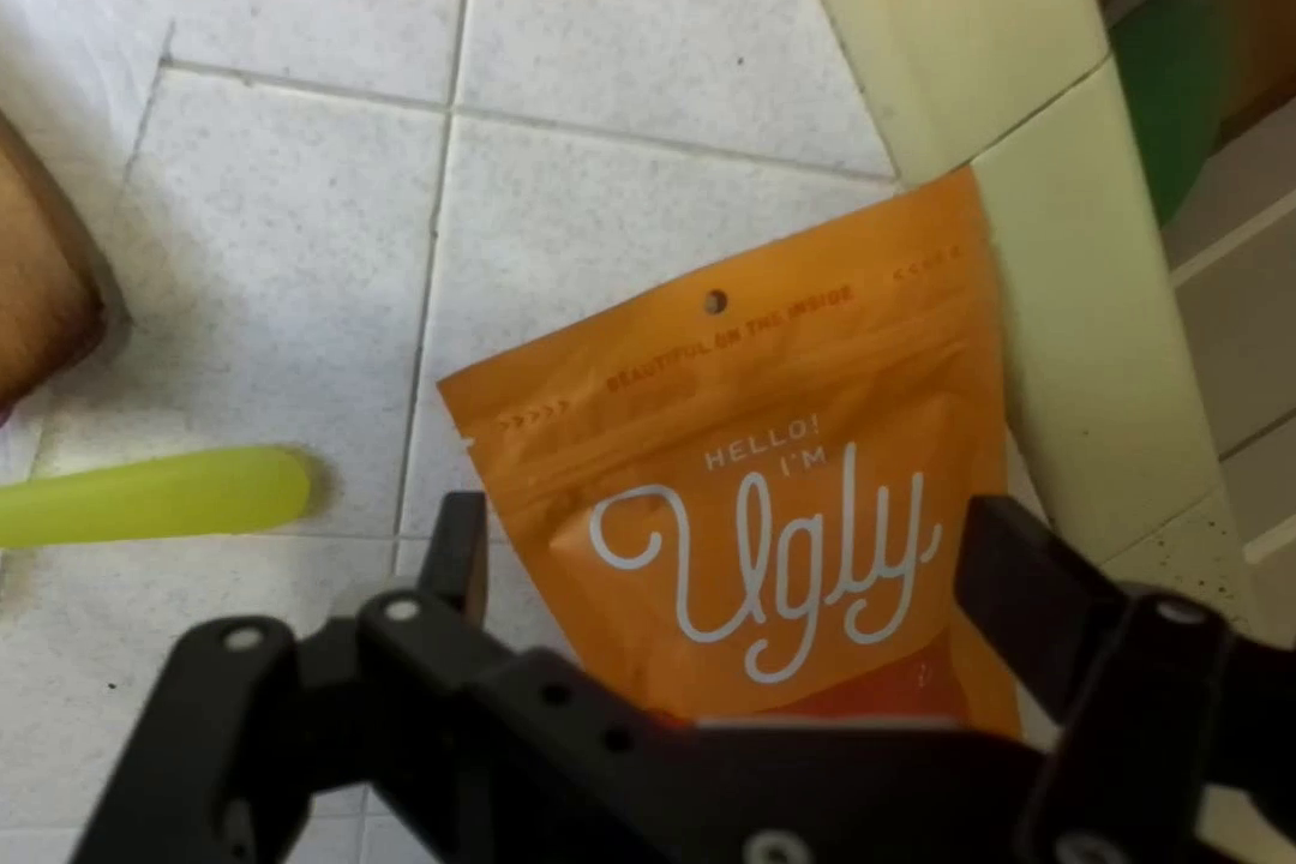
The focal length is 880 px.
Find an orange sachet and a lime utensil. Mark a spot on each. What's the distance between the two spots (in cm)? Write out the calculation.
Orange sachet: at (738, 395), depth ~ 21.8 cm
Lime utensil: at (138, 499), depth ~ 20.6 cm
Gap in the image plane ~ 14.5 cm
Depth gap = 21.8 - 20.6 = 1.2 cm
Distance = sqrt(gap in the image plane**2 + depth gap**2) = sqrt(14.5**2 + 1.2**2) = 14.5 cm
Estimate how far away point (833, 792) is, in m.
0.086
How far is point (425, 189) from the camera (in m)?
0.190
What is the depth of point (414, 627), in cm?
11.2
